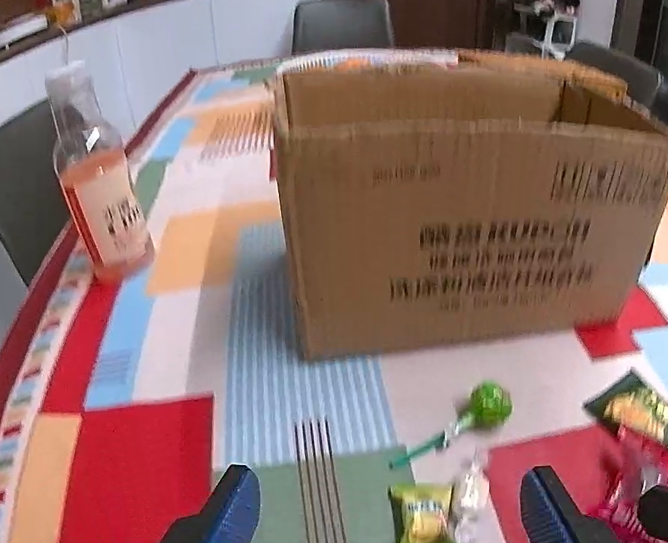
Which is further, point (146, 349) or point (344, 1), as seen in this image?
point (344, 1)

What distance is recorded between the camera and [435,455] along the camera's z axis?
233 mm

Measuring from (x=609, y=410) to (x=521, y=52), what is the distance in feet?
7.881

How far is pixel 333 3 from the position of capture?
63.71 inches

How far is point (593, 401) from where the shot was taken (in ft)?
0.811

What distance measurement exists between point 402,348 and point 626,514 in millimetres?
171

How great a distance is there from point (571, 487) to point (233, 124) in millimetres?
675

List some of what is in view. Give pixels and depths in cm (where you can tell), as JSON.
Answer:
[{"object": "dark green packet", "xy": [650, 419], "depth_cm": 22.2}, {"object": "clear-wrapped sweet", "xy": [470, 497]}, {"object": "open cardboard box", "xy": [470, 220], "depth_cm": 23.4}, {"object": "small green-yellow packet", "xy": [423, 523], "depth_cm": 18.8}, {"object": "green lollipop", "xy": [489, 404], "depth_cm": 23.4}]

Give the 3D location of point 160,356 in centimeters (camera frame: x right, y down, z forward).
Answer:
(-12.6, 5.7, 31.1)

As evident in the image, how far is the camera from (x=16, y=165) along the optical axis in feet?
2.279

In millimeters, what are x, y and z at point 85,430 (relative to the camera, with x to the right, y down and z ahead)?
(-169, 96, 262)

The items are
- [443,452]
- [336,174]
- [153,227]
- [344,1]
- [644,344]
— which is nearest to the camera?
[336,174]

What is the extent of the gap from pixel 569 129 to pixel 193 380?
0.886 feet

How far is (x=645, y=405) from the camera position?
231mm

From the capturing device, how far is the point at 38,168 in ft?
2.433

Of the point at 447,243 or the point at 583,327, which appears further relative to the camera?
the point at 583,327

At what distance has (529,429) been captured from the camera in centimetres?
24.0

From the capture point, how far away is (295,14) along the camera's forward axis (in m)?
1.623
